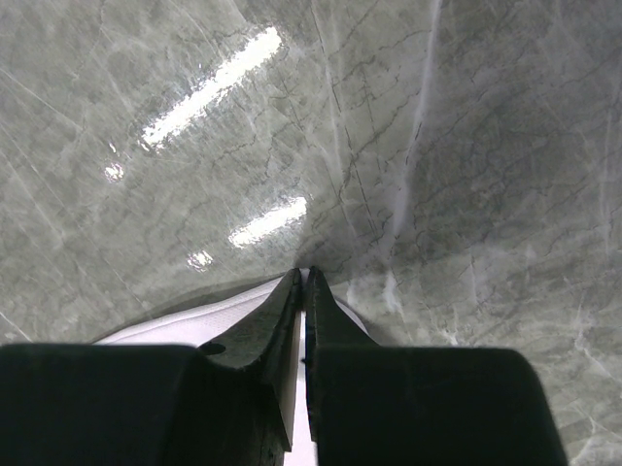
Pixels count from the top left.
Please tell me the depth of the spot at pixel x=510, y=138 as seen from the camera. Roughly 4.2 inches.
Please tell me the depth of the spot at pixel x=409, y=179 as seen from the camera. Roughly 4.7 inches.
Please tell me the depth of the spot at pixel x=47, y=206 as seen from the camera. Roughly 6.2 inches.
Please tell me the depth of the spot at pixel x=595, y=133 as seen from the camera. Roughly 4.0 inches.
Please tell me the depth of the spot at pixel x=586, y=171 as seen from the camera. Roughly 4.2 inches.
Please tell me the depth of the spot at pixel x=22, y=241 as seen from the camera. Roughly 6.8 inches.
